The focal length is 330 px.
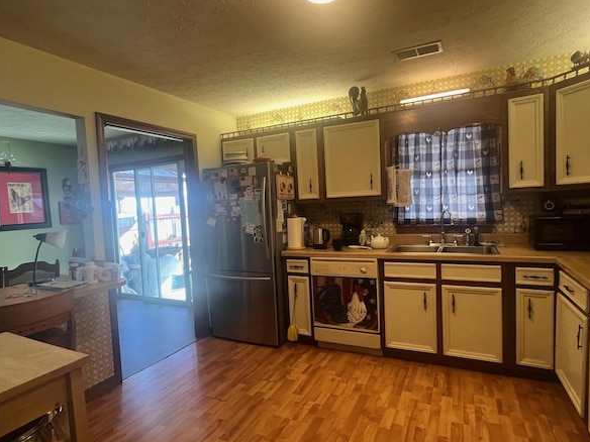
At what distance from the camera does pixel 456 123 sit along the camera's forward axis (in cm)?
275

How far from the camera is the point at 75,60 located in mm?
2409

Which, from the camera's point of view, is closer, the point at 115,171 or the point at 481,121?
the point at 481,121

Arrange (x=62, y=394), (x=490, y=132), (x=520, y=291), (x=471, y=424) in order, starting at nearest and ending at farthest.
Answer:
(x=62, y=394) → (x=471, y=424) → (x=520, y=291) → (x=490, y=132)

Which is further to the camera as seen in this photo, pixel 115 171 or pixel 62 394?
pixel 115 171

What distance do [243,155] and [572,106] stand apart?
273 cm

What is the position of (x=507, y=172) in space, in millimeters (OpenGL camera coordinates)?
(1694, 390, -2590)

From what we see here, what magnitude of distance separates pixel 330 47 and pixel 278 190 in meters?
1.29

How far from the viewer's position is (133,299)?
519 cm

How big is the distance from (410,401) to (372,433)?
0.43 m

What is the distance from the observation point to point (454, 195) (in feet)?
9.89

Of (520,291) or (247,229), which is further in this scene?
(247,229)

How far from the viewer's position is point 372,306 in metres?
2.85

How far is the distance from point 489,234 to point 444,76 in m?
1.50

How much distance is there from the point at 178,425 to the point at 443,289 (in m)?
2.09

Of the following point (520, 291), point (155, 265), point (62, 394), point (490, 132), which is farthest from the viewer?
point (155, 265)

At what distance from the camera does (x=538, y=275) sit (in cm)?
226

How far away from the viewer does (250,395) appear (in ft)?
7.83

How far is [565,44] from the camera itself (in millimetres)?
2437

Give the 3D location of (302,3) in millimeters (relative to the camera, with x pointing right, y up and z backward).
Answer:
(43, 1192, -1822)

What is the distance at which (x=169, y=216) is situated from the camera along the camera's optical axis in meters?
4.94

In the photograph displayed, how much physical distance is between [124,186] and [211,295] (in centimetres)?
263

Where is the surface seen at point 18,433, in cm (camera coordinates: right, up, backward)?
(-103, -79, -125)
